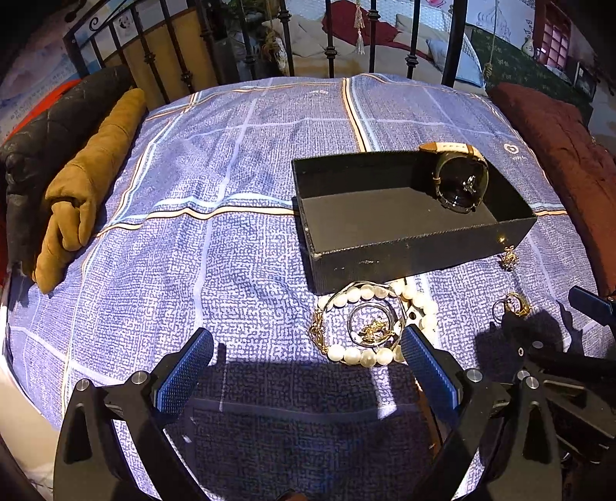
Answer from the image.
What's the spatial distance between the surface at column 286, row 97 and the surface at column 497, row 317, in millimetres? roughly 395 millimetres
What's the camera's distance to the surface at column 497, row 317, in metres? roughly 0.131 metres
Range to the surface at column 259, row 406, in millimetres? roughly 115 millimetres
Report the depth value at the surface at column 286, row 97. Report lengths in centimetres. roughly 31.4 centimetres
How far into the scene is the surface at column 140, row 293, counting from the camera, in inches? roughly 6.2 inches
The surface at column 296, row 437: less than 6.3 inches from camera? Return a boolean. true
